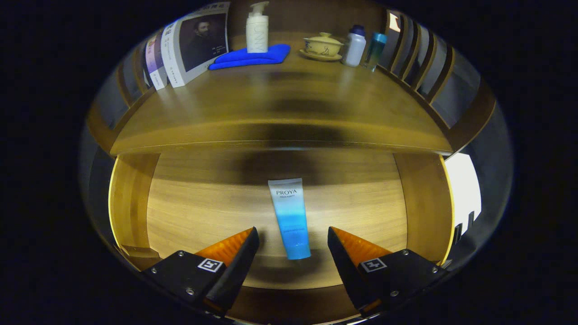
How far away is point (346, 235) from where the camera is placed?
0.394 ft

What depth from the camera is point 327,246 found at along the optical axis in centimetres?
17.0

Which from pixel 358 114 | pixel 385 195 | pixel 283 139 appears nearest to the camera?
pixel 283 139

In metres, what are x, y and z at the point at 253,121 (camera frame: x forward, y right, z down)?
(0.116, -0.034, -0.045)

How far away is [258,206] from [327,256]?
126 mm

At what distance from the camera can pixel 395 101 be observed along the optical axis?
0.160m

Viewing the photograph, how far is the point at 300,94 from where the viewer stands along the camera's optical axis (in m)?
0.140

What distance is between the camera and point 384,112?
140mm

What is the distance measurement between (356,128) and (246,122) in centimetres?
9.6

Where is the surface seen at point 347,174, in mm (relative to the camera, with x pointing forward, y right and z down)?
(221, 85, 10)

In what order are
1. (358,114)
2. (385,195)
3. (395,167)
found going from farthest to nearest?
(395,167)
(385,195)
(358,114)

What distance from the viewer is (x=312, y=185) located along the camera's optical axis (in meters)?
0.211

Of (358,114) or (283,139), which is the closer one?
(283,139)

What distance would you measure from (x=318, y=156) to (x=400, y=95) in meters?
0.202

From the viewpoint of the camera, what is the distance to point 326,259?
16.1 centimetres

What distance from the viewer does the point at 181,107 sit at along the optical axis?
0.411 ft

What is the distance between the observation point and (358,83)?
0.172m

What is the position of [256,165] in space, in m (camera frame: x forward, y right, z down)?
(0.220, -0.056, -0.005)

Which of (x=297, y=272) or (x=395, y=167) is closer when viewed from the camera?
(x=297, y=272)

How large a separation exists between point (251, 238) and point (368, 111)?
7.61 inches

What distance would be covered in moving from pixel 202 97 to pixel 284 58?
0.189 m

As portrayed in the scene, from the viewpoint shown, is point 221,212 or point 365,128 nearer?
point 365,128

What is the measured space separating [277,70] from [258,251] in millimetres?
295
